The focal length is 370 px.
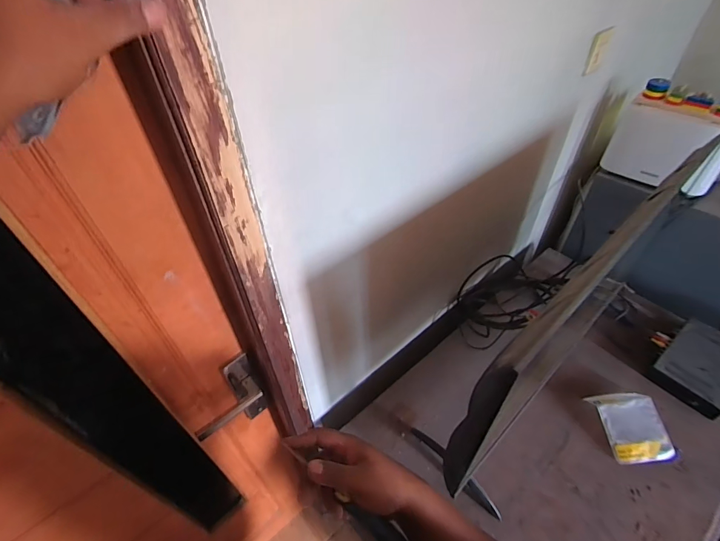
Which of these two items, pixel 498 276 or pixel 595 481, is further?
pixel 498 276

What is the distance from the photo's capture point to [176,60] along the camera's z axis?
0.960 ft

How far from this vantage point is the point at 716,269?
93.6 cm

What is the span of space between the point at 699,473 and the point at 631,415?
136 millimetres

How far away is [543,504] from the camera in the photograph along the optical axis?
2.192ft

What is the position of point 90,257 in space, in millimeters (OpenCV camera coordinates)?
(-293, -14, 404)

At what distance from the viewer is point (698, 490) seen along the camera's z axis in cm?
68.4

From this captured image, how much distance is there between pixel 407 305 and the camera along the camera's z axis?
937 mm

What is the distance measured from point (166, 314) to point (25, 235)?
0.186 meters

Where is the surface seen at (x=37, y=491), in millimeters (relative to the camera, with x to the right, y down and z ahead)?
(-448, 307, 517)

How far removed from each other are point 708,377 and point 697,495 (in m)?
0.247

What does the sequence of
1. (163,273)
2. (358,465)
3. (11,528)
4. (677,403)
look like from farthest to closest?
1. (677,403)
2. (11,528)
3. (163,273)
4. (358,465)

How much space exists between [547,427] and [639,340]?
0.355 metres

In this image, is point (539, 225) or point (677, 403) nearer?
point (677, 403)

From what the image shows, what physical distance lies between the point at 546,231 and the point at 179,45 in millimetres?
1206

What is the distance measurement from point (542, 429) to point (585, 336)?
25.9 centimetres

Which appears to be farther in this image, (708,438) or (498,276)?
(498,276)

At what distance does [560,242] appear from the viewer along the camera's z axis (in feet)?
3.973

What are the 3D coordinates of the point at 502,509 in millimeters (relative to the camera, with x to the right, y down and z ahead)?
(256, 429, 667)

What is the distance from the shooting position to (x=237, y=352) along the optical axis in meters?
0.632

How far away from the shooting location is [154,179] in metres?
0.398

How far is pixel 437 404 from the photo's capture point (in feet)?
2.718

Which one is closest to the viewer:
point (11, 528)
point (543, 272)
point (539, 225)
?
point (11, 528)
